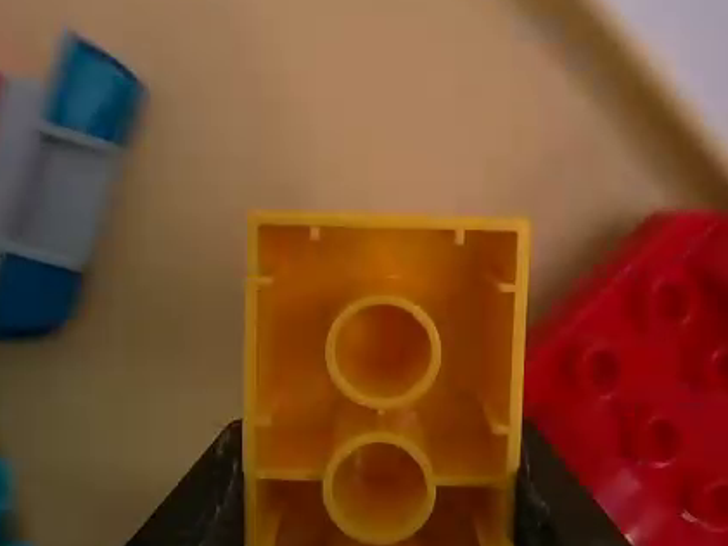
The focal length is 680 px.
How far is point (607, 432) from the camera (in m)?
0.11
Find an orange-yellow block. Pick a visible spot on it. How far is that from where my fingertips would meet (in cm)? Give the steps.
Where the fingertips would meet: at (362, 460), depth ~ 9.5 cm
Orange-yellow block: at (384, 322), depth ~ 8.4 cm
Forward = object depth - fingertip depth = 8.4 - 9.5 = -1.1 cm
Right of the fingertips ~ 0.3 cm
Down from the fingertips ~ -2.1 cm
Distance = sqrt(forward**2 + right**2 + down**2) = sqrt((-1.1)**2 + 0.3**2 + (-2.1)**2) = 2.4 cm
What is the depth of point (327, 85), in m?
0.12
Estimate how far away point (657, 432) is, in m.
0.12
